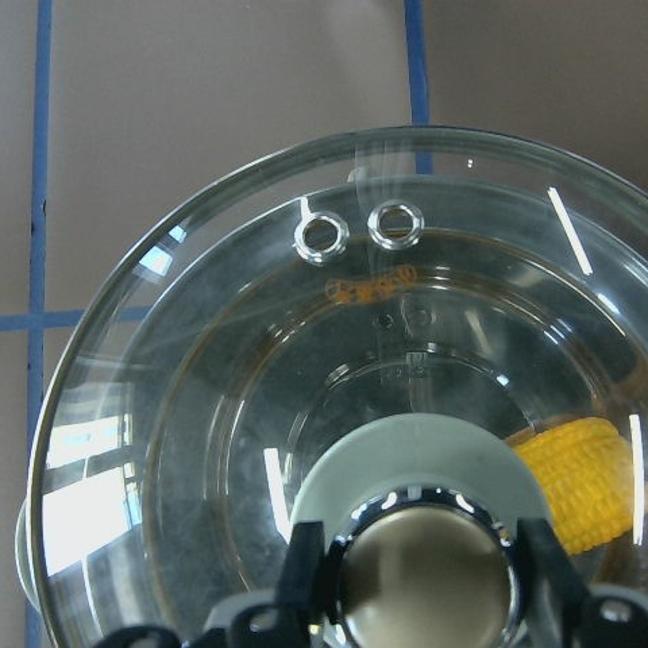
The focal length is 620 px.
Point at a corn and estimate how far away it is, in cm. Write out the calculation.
Location: (581, 462)
Endpoints: (559, 425), (617, 537)
Apparent size = √((617 - 559)² + (537 - 425)²) = 126 px
Real size ≈ 4.5 cm
Distance from the camera = focal length · real size / apparent size = 620 · 4.5 / 126 = 22.1 cm
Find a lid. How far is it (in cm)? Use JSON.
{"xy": [482, 280], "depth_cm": 23.6}
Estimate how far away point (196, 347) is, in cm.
23.4
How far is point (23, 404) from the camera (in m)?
0.377
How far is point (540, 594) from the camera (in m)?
0.124
